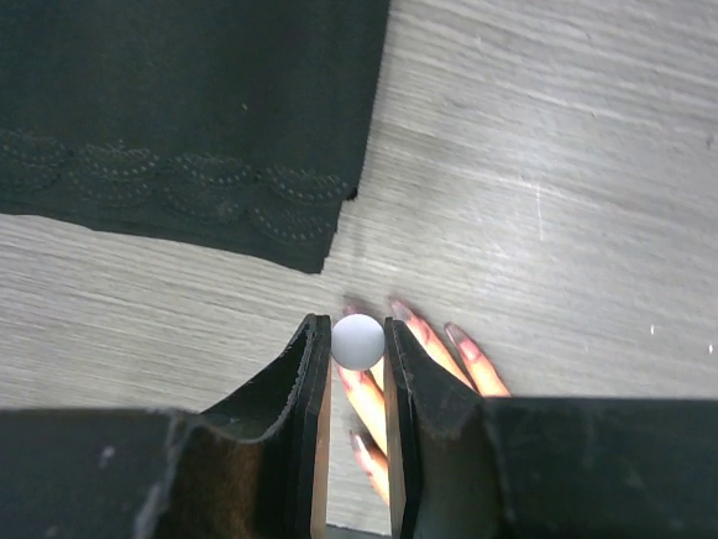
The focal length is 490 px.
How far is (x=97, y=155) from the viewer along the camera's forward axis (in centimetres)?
19.0

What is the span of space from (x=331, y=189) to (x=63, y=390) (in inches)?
7.13

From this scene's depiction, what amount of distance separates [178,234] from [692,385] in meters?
0.263

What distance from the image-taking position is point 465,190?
207 mm

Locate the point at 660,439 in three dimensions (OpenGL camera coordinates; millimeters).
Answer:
(21, -12, -33)

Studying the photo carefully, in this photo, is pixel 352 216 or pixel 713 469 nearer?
pixel 713 469

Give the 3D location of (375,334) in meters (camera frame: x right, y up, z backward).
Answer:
(0.005, -0.021, -0.156)

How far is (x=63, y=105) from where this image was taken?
0.186m

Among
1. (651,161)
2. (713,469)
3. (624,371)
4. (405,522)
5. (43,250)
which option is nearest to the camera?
(713,469)

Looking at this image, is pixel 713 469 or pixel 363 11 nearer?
pixel 713 469

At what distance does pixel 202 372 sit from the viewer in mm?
245

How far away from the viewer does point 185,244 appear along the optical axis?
20.6 cm

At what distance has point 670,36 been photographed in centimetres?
18.1

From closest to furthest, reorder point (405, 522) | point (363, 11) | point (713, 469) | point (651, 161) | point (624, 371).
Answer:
point (713, 469) < point (405, 522) < point (363, 11) < point (651, 161) < point (624, 371)

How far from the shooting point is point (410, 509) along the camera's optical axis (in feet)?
0.207

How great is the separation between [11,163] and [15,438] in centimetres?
20.4

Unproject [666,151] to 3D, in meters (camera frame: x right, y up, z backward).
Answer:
(0.129, 0.049, -0.198)

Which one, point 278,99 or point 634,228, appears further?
point 634,228

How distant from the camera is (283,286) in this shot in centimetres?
22.6

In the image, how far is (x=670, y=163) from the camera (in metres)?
0.201

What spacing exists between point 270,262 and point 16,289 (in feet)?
0.398

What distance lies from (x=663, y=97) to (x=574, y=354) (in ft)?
0.402

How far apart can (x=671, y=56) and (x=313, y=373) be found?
0.617 ft
